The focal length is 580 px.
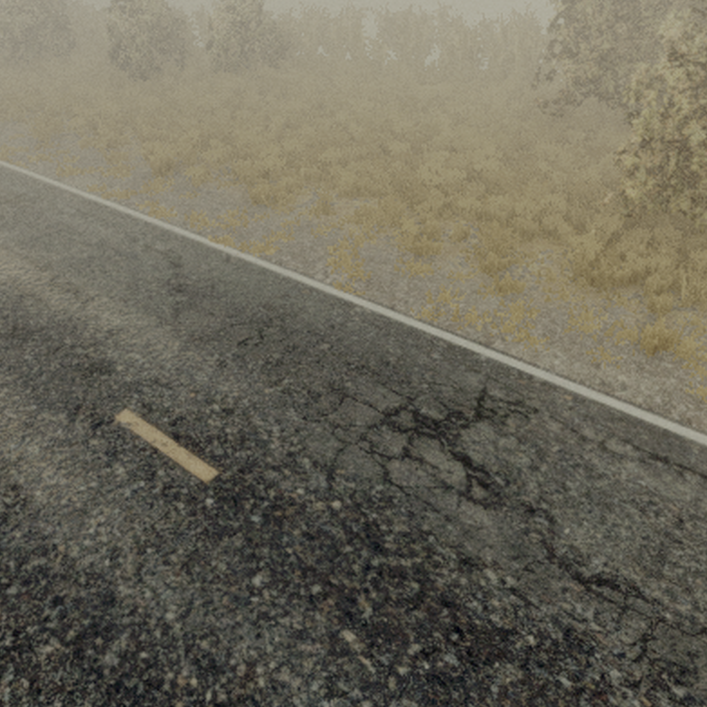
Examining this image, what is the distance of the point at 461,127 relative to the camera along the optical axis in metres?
14.4

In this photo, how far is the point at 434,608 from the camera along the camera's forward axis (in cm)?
505

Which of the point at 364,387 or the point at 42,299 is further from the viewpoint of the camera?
the point at 42,299

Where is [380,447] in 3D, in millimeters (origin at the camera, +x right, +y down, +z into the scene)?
(340, 1061, 6586)

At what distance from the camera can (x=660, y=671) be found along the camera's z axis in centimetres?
440

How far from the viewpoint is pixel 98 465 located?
687 cm

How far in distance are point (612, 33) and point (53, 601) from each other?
48.0 feet

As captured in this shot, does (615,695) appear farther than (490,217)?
No

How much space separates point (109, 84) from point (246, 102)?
5.91 metres

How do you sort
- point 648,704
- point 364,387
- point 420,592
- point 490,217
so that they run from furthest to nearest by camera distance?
point 490,217, point 364,387, point 420,592, point 648,704

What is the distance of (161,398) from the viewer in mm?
7644

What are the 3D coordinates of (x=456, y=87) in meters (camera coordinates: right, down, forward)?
(3.36, -8.51, 18.08)

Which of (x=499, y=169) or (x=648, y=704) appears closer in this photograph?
(x=648, y=704)

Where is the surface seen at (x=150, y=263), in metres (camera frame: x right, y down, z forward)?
(-3.49, -1.60, 10.62)

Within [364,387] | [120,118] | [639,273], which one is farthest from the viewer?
[120,118]

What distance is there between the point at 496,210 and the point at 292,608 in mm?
8456

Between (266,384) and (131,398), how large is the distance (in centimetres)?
170

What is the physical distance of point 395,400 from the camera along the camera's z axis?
720 centimetres

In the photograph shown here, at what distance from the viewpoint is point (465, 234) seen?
10.7 meters

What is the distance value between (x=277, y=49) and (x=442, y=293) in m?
16.5

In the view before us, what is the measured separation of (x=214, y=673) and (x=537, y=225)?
861 centimetres

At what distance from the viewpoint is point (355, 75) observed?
19943mm

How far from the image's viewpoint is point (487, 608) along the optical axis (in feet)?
16.4
